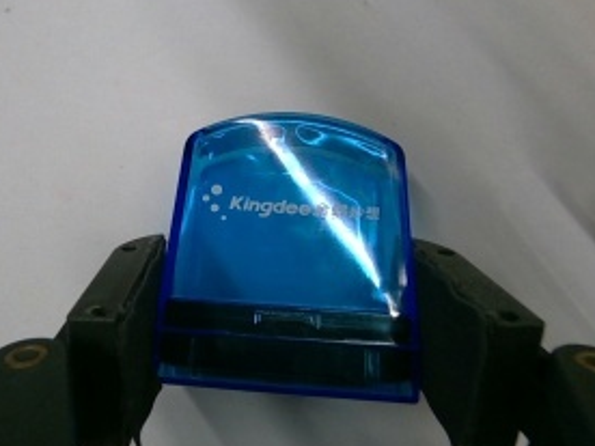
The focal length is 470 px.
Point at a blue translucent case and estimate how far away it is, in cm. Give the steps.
Pixel: (287, 309)
Edge pixels: (285, 390), (306, 115)
Span in pixels = sqrt((306 - 285)^2 + (390 - 115)^2) = 276 px
True span: about 5.0 cm
Depth = focal length * true span / span in pixels = 470 * 5.0 / 276 = 8.5 cm
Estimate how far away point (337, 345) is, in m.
0.076
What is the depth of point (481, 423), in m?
0.065
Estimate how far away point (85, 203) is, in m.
0.124
